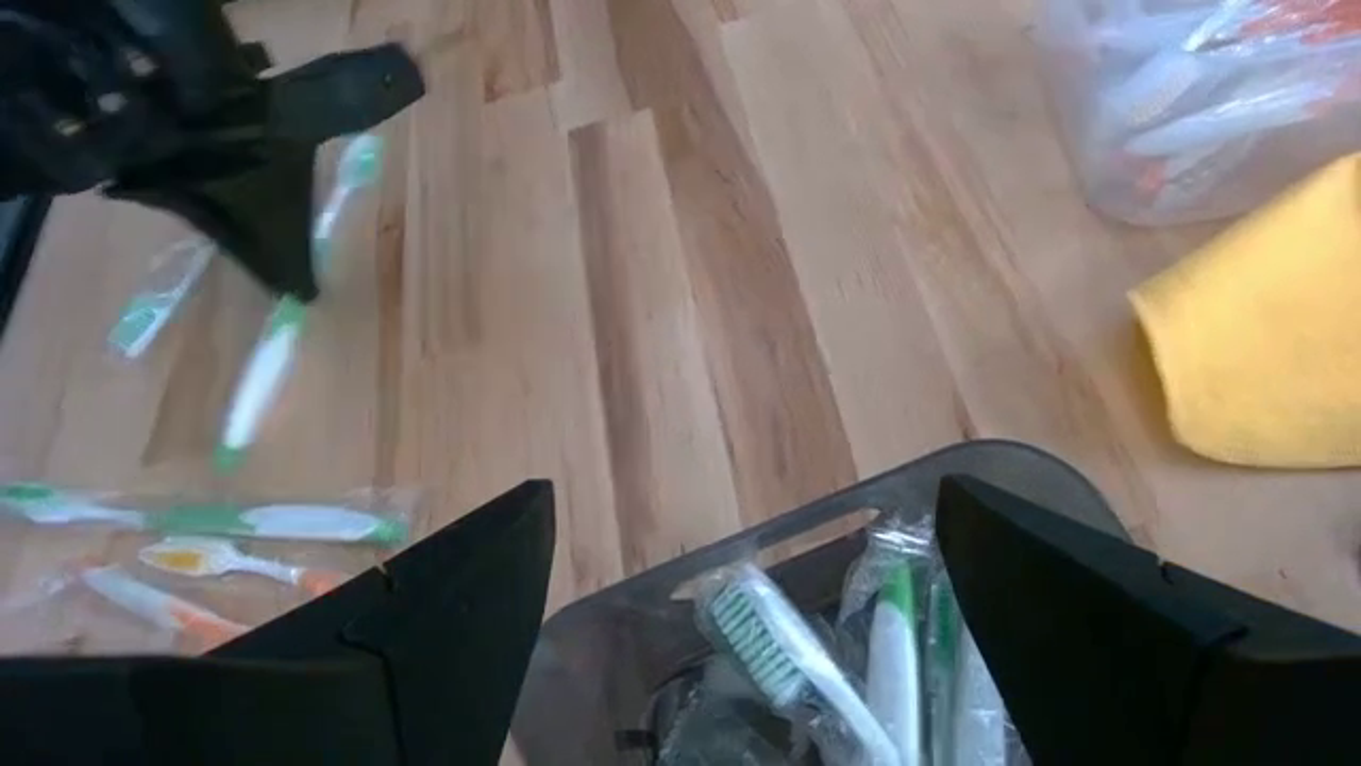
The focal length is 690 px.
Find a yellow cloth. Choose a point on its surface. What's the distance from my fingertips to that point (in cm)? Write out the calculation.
Where the fingertips would meet: pixel (760, 500), depth ≈ 10.9 cm
Yellow cloth: pixel (1249, 311), depth ≈ 21.0 cm
Forward = object depth - fingertip depth = 21.0 - 10.9 = 10.1 cm
Right of the fingertips ≈ 16.1 cm
Down from the fingertips ≈ -4.1 cm
Straight-line distance = √(forward² + right² + down²) = √(10.1² + 16.1² + (-4.1)²) = 19.4 cm
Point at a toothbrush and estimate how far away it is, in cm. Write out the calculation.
Pixel: (768, 637)
Opposite edges: (772, 705), (828, 656)
Apparent size = √((828 - 772)² + (705 - 656)²) = 74 px
Actual size ≈ 1.7 cm
Distance = focal length × actual size / apparent size = 690 × 1.7 / 74 = 15.9 cm
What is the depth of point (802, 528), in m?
0.162
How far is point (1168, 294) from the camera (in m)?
0.212
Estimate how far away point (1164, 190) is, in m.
0.254
